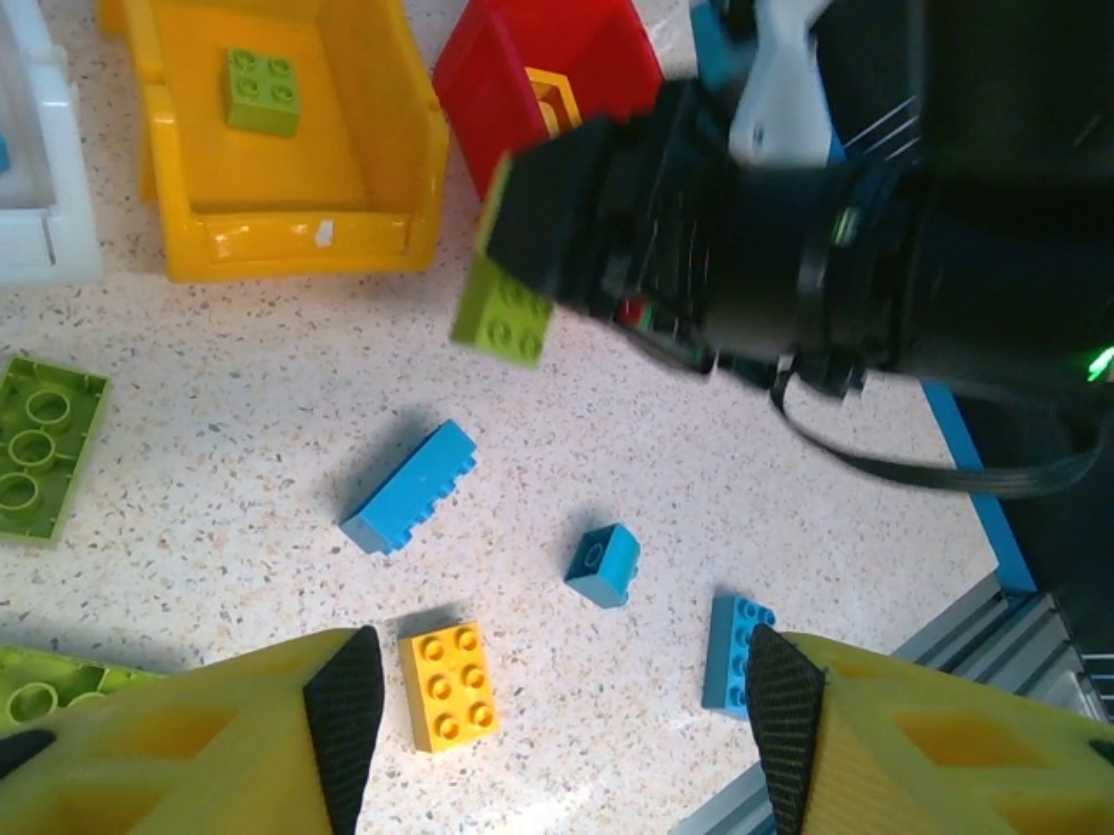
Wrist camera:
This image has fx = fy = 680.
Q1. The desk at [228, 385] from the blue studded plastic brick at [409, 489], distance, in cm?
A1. 9.3

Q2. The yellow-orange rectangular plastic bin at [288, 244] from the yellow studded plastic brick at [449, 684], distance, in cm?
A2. 20.2

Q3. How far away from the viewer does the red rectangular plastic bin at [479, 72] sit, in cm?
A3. 37.2

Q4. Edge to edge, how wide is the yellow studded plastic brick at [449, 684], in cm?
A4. 3.5

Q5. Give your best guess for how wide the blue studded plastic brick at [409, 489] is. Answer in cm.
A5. 2.3

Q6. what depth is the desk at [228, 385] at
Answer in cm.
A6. 29.9

